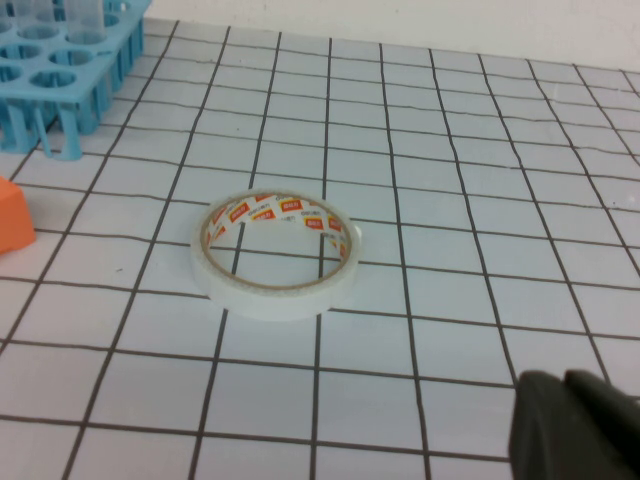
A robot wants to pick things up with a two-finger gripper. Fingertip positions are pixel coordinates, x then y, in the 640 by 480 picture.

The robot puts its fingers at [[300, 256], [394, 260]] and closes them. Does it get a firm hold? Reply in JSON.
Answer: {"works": true}

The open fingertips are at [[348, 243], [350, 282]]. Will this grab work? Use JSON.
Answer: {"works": false, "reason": "too_narrow"}

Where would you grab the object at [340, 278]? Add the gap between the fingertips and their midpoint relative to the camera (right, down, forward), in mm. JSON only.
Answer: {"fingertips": [[320, 259], [377, 265]], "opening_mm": 32, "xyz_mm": [21, 9, 338]}

